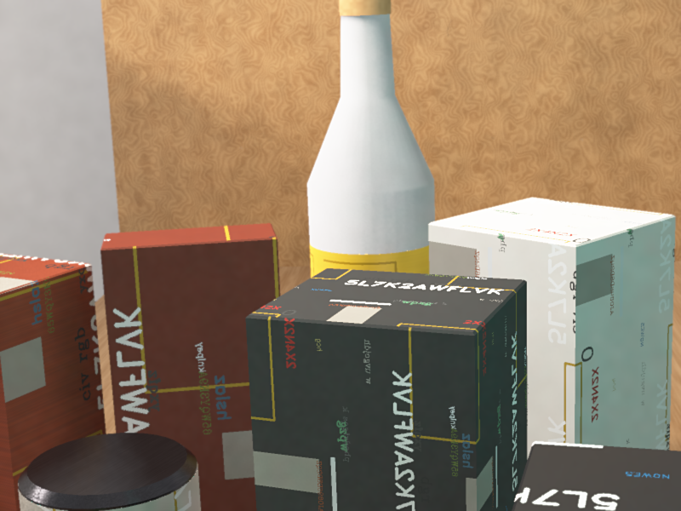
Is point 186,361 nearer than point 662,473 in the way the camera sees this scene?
No

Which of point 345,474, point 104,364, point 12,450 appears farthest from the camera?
point 104,364

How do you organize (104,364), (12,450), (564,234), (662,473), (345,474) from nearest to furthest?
(662,473) → (345,474) → (564,234) → (12,450) → (104,364)

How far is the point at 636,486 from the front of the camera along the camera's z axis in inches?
10.89

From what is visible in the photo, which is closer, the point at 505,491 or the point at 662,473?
the point at 662,473

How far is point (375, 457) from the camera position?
14.29 inches

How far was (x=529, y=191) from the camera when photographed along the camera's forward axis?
1.26 metres

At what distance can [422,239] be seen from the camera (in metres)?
0.69

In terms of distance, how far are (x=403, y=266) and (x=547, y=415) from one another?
204 millimetres

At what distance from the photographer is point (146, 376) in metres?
0.59

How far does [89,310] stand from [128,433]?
0.10m

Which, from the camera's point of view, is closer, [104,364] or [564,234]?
[564,234]

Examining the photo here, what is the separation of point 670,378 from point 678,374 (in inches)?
15.29

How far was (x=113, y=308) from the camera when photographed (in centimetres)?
57.9

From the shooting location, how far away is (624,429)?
20.26 inches

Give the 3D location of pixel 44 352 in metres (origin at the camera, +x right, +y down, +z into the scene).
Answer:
(-0.146, 0.048, 0.584)

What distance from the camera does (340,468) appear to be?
0.37 m

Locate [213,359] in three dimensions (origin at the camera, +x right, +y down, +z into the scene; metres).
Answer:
(-0.064, 0.052, 0.591)

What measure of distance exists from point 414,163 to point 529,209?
0.492 feet

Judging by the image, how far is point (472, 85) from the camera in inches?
48.92

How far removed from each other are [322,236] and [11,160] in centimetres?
282.0

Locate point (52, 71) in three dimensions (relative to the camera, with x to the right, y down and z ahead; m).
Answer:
(-0.824, -0.527, 3.374)

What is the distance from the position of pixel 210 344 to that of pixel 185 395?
0.096ft
